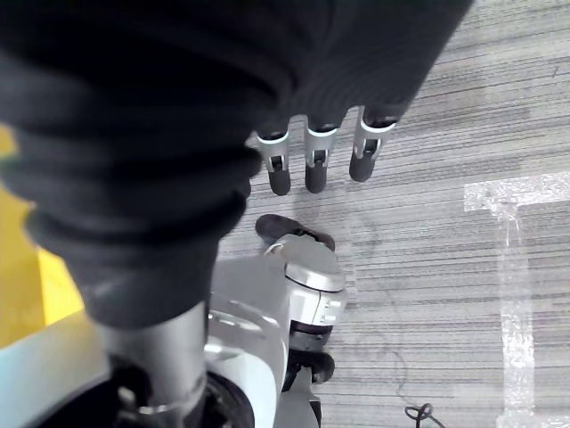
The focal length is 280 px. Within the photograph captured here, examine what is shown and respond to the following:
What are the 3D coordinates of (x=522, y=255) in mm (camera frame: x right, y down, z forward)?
(491, 54, 548)

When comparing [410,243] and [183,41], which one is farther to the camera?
[410,243]

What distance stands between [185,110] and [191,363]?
0.245ft

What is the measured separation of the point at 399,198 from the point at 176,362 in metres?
0.60

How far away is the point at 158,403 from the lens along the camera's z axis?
0.09m

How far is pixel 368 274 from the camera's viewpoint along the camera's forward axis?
614mm

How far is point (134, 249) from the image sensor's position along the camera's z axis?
0.06m

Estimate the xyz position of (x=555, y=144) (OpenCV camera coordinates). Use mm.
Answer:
(544, -161, 530)

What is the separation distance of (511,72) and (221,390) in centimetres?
75.4

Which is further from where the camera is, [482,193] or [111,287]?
[482,193]

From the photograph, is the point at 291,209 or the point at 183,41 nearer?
the point at 183,41

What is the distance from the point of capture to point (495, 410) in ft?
1.87

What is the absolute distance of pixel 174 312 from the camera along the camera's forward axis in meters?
0.07

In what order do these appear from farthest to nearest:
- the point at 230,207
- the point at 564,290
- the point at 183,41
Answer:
the point at 564,290 → the point at 230,207 → the point at 183,41

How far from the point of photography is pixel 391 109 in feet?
0.38

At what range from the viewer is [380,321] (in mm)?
614

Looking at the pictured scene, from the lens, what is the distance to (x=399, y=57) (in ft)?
0.26

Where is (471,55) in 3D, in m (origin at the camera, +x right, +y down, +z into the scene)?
(0.406, -0.349, 0.566)

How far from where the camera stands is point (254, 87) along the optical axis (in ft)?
0.21

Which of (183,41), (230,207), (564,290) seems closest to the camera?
(183,41)

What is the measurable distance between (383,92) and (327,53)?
0.114 ft

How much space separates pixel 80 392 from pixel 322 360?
619mm

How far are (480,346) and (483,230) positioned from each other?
236 millimetres
